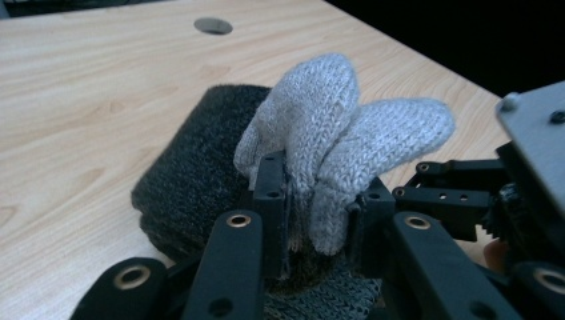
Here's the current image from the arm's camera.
the surface at x=336, y=151 camera depth: 88 mm
camera depth of the surface at x=84, y=270: 175 mm
the surface at x=385, y=292 distance from viewpoint: 75 mm
the surface at x=201, y=211 z distance from camera: 139 mm
the surface at x=77, y=234 → the surface at x=201, y=211 length: 110 mm
the surface at x=84, y=270 → the surface at x=352, y=195 length: 177 mm
